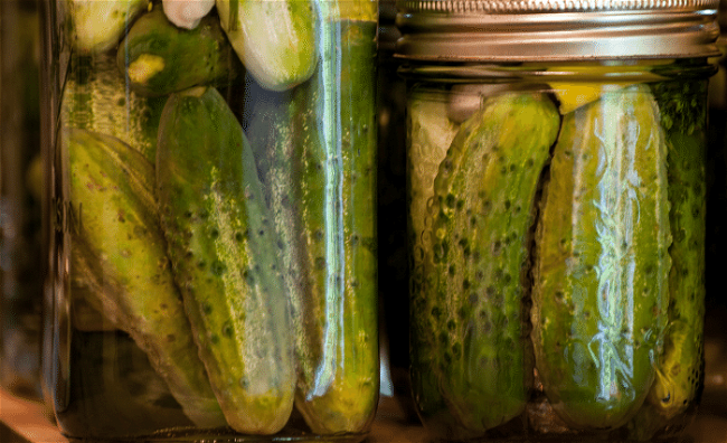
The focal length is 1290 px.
Can you measure the pickling cucumber at (328, 226) to the pale green pickle at (602, 260)? A rough figure will do. Say it as you would aloud.
eight centimetres
Kindly provide the distance between the spot at (322, 33) and the spot at (447, 363). A rough figure will do. Say it as you would aloud.
ten centimetres
how about the pickling cucumber at (328, 226), is it farther than 60 centimetres from the camera
no
So how far is the spot at (485, 191) from the spot at (262, 242)? A rough figure will do. Say it as you would aloud.
six centimetres
Camera-to-pale green pickle at (602, 260) range? A rough figure will do. Say it as you would aloud.
thirty-five centimetres
From this vantage point, how far off is the spot at (322, 33)? A rough figure will do. Say it as you would aloud.
thirty-five centimetres
